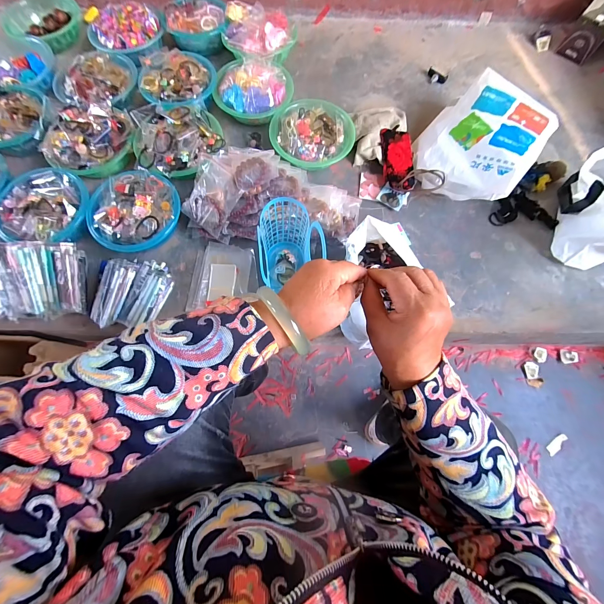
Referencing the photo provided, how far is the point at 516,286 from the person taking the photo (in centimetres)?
75.5

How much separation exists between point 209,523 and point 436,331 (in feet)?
0.783

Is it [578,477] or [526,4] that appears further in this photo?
[526,4]

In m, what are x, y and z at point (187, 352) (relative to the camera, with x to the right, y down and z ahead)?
(-0.088, 0.039, 0.214)

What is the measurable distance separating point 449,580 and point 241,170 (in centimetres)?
75.3

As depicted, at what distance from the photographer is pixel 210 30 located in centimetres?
91.3

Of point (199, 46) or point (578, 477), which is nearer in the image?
point (578, 477)

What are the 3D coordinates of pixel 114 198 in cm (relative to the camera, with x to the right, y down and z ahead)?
(-47.4, -26.1, 69.8)

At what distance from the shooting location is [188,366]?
21.3 cm

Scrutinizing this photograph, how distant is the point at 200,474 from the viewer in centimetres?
32.1

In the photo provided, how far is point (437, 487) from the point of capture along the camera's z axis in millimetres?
284

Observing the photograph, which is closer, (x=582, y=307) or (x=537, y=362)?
(x=582, y=307)

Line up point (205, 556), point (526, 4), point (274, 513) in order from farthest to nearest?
1. point (526, 4)
2. point (274, 513)
3. point (205, 556)

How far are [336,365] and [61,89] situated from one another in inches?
45.78

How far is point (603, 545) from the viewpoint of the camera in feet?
2.444

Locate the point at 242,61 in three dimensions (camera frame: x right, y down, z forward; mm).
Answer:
(-178, -721, 828)

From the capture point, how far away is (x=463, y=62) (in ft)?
3.330

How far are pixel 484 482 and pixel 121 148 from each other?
3.335ft

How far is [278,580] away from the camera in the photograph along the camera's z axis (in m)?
0.178

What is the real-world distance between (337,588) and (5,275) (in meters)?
0.815

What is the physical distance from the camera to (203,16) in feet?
2.993

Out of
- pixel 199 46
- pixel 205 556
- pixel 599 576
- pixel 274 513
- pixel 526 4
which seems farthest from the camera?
pixel 526 4

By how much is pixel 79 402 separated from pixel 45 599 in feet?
0.330
